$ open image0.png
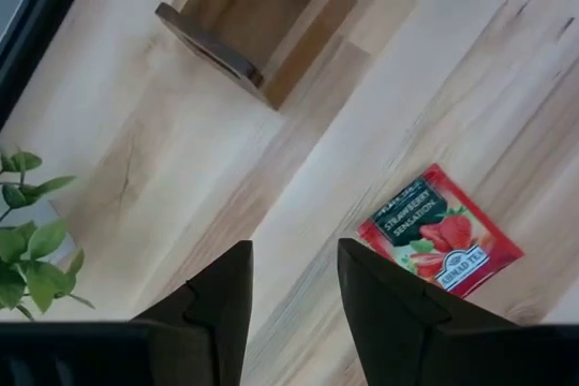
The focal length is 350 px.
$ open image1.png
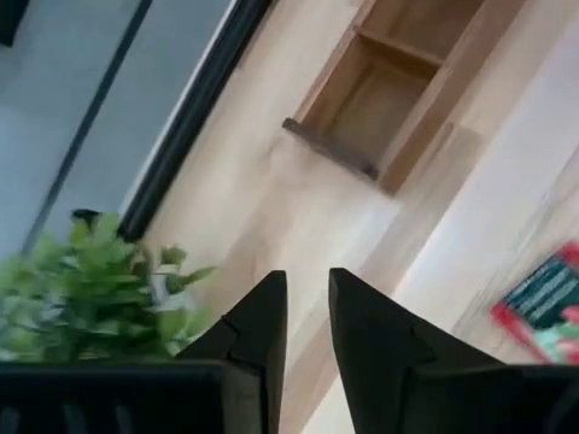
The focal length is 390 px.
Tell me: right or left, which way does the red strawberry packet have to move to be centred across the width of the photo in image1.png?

left

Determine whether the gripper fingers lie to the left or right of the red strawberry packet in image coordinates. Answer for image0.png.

left

